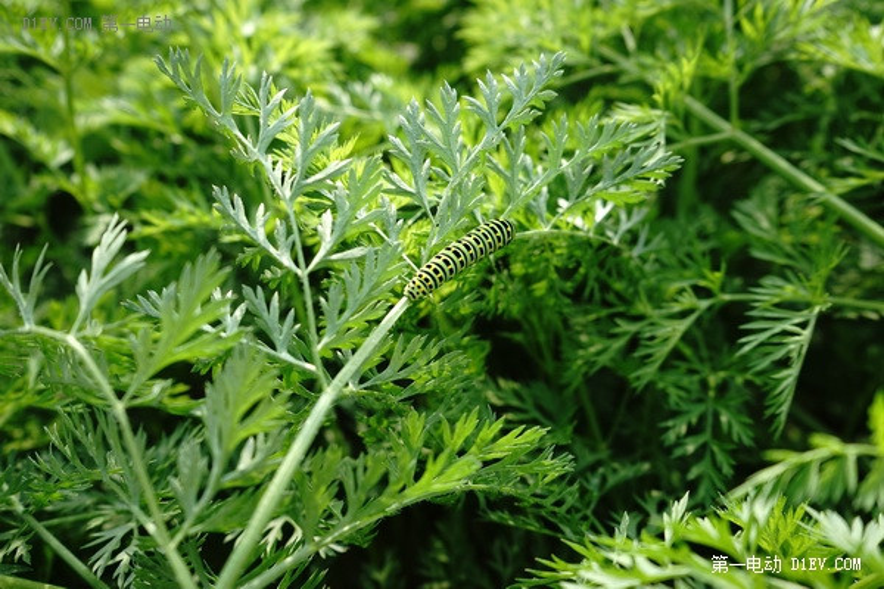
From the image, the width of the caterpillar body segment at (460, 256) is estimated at 0.3 inches.
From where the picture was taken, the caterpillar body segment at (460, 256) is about 13.9 inches away.
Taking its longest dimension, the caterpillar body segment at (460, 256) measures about 1.5 inches.
